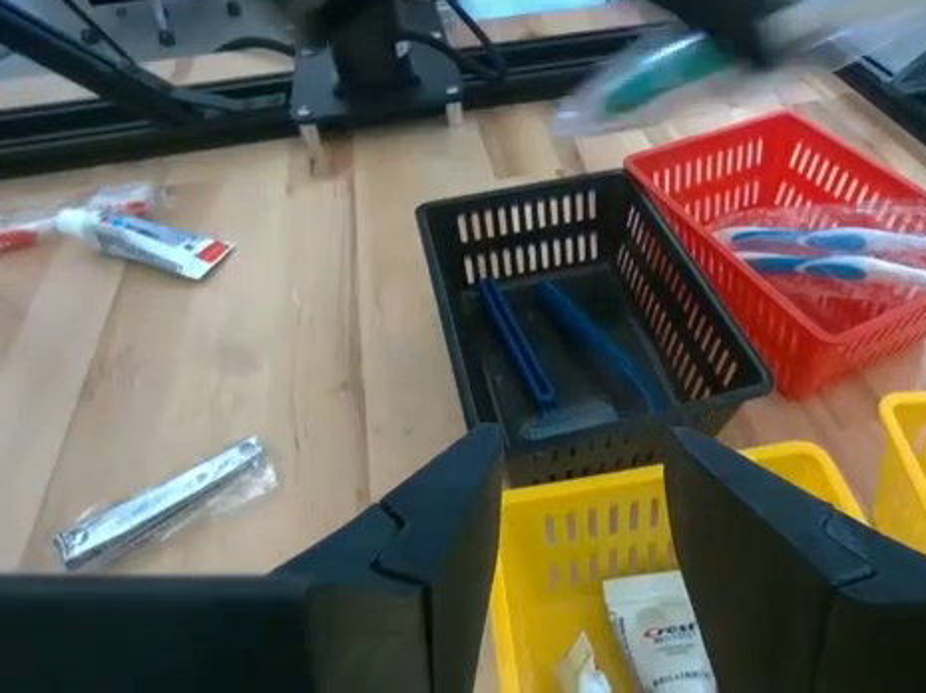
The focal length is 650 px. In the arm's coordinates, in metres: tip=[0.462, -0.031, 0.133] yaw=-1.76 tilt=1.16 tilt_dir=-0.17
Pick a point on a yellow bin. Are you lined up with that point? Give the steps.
Yellow bin: at (584, 524)
Where the gripper would land if it went straight down: (592, 680)
Gap right in the image ≈ 0.000 m
Gap up in the image ≈ 0.043 m
Image right, in the arm's axes = (cos(yaw), sin(yaw)) = (cos(-1.76), sin(-1.76)) = (-0.188, -0.982)
Image up, in the arm's axes = (-sin(yaw), cos(yaw)) = (0.982, -0.188)
Move = gap right · image right + gap up · image up = 0.000 · (-0.188, -0.982) + 0.043 · (0.982, -0.188) = (0.042, -0.008) m
New position = tip + move = (0.462, -0.031) + (0.042, -0.008) = (0.504, -0.039) m
Distance to move = √(0.042² + (-0.008)²) = 0.043 m
Lined up (within 0.02 m)? 0.043 ≥ 0.02, so no
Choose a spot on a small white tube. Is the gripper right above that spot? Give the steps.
Small white tube: at (650, 610)
Where the gripper would land if it went straight down: (592, 680)
Gap right in the image ≈ 0.021 m
Gap up in the image ≈ 0.025 m
Image right, in the arm's axes = (cos(yaw), sin(yaw)) = (cos(-1.76), sin(-1.76)) = (-0.188, -0.982)
Image up, in the arm's axes = (-sin(yaw), cos(yaw)) = (0.982, -0.188)
Move = gap right · image right + gap up · image up = 0.021 · (-0.188, -0.982) + 0.025 · (0.982, -0.188) = (0.021, -0.025) m
New position = tip + move = (0.462, -0.031) + (0.021, -0.025) = (0.483, -0.056) m
Distance to move = √(0.021² + (-0.025)²) = 0.033 m
Lined up (within 0.02 m)? 0.033 ≥ 0.02, so no
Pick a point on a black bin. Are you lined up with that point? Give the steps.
Black bin: at (574, 231)
Where the gripper would land if it went straight down: (592, 680)
Gap right in the image ≈ 0.004 m
Gap up in the image ≈ 0.219 m
Image right, in the arm's axes = (cos(yaw), sin(yaw)) = (cos(-1.76), sin(-1.76)) = (-0.188, -0.982)
Image up, in the arm's axes = (-sin(yaw), cos(yaw)) = (0.982, -0.188)
Move = gap right · image right + gap up · image up = 0.004 · (-0.188, -0.982) + 0.219 · (0.982, -0.188) = (0.214, -0.045) m
New position = tip + move = (0.462, -0.031) + (0.214, -0.045) = (0.676, -0.076) m
Distance to move = √(0.214² + (-0.045)²) = 0.219 m
Lined up (within 0.02 m)? 0.219 ≥ 0.02, so no
